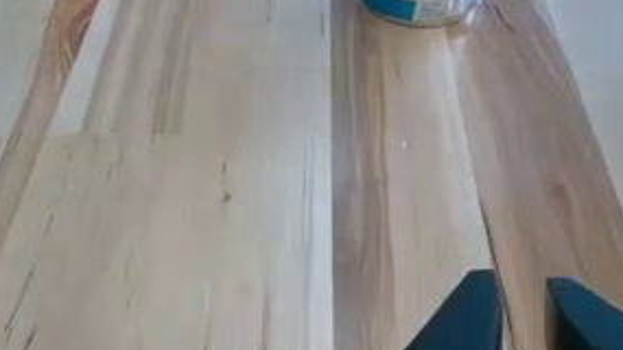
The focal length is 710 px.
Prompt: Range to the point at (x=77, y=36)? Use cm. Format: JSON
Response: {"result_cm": 28.1}

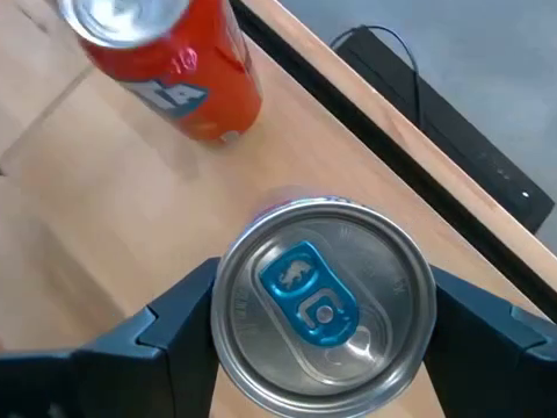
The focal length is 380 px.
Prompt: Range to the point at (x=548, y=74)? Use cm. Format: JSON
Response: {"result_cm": 107.0}

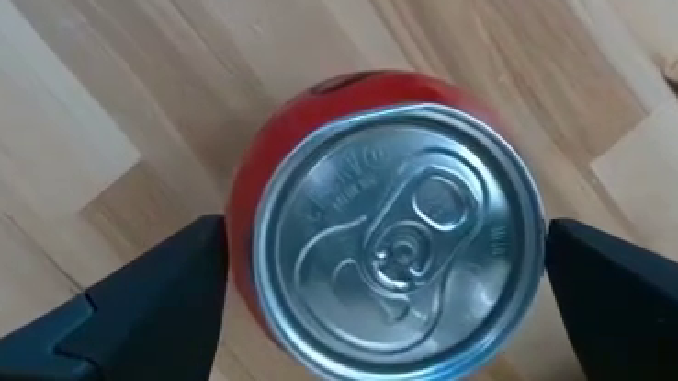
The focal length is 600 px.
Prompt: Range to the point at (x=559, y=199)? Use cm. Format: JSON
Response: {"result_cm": 23.9}

